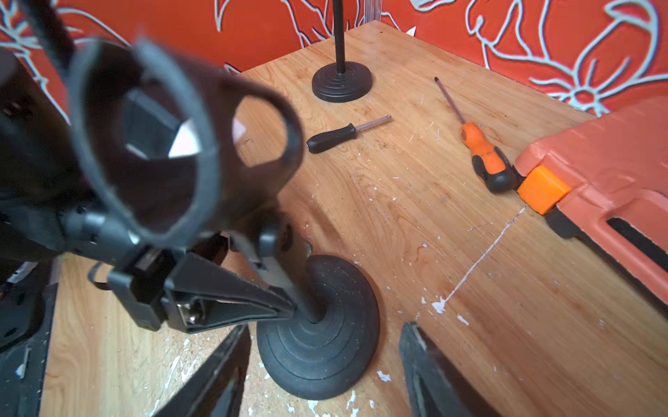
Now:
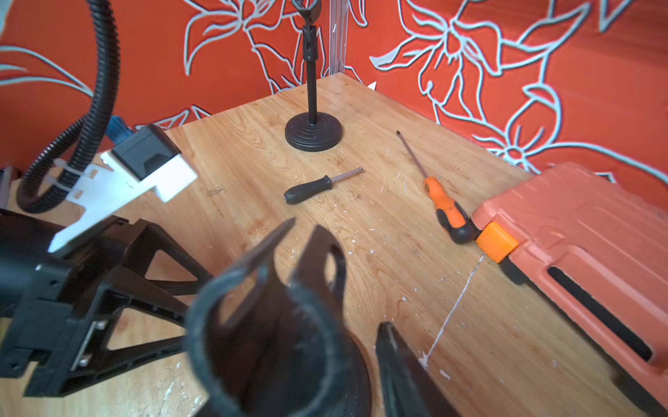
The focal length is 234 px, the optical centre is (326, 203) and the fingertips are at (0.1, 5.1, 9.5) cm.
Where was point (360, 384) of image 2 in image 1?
[370, 316]
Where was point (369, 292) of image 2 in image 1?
[387, 237]
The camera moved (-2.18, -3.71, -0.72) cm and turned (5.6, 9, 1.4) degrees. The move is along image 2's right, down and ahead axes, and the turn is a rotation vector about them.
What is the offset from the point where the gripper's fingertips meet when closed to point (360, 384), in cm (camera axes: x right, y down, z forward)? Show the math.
In image 1: (370, 316)
Lens distortion: small, but non-square pixels can throw off triangulation
Estimated depth ≈ 21.1 cm
Right of the camera ≈ 3.1 cm
Down from the camera ≈ 15.2 cm
Offset = (right, down, depth) - fingertips = (3.1, 15.2, 21.1) - (0.1, 5.1, 9.5) = (3.0, 10.1, 11.6) cm
Between the fingers? no
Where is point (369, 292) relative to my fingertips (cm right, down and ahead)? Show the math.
In image 1: (387, 237)
Lens distortion: small, but non-square pixels can throw off triangulation
Estimated depth ≈ 27.4 cm
Right of the camera ≈ 5.0 cm
Down from the camera ≈ 9.8 cm
Offset = (right, down, depth) - fingertips = (5.0, 9.8, 27.4) - (0.1, 5.1, 9.5) = (4.9, 4.7, 17.9) cm
Between the fingers? no
